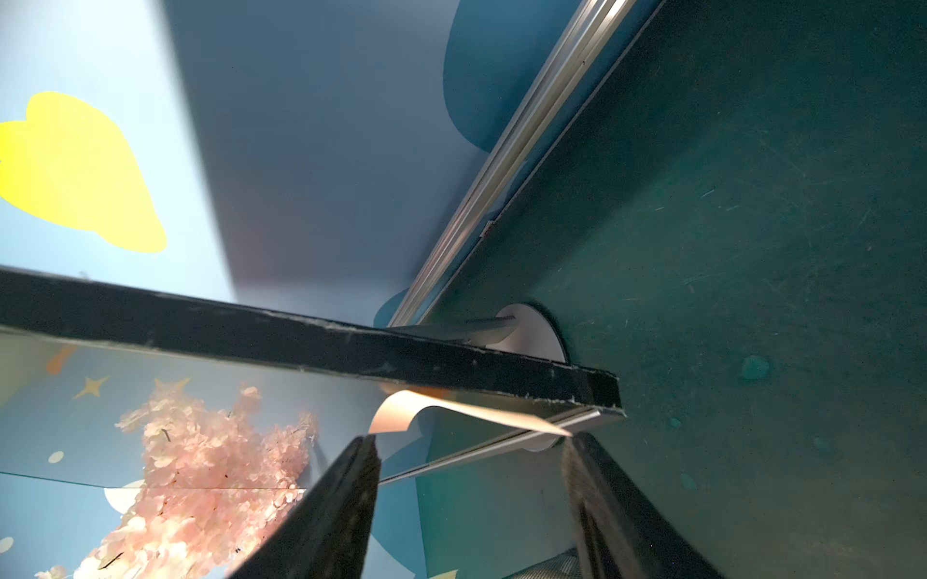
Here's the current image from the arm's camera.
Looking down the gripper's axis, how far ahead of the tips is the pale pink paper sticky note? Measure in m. Roughly 0.026 meters ahead of the tips.
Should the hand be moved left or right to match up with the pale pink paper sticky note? Left, I think.
